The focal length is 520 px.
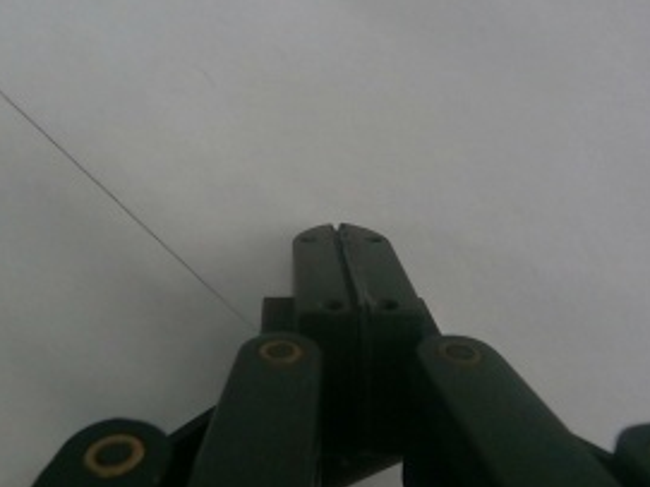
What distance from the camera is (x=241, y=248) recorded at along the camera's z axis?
116mm

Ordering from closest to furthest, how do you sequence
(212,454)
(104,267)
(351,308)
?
(212,454) → (351,308) → (104,267)

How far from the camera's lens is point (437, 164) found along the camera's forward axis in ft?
0.393

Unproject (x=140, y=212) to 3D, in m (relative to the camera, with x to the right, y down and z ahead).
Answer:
(-0.042, -0.007, 0.115)

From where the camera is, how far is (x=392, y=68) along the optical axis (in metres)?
0.121

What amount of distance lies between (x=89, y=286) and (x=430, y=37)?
0.096 metres

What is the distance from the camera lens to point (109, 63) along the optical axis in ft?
0.386

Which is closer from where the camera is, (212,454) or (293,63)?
(212,454)

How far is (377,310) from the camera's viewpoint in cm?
7.7

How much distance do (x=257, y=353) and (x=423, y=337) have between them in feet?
0.081

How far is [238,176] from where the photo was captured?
11.7 cm

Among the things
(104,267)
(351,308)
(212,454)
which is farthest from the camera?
(104,267)

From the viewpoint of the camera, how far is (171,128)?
11.7 cm

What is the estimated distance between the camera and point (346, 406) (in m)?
0.077

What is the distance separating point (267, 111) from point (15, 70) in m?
0.060

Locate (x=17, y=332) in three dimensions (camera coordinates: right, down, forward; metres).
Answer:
(-0.069, 0.020, 0.112)

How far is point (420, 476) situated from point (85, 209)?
0.089m

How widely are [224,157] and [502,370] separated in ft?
0.249

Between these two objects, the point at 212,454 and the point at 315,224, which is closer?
the point at 212,454

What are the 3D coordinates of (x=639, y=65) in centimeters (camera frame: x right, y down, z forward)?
(7.2, -4.1, 12.4)

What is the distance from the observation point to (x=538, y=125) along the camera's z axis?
122 mm

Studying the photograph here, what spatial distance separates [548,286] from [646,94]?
0.050m

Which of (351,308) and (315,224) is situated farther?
(315,224)
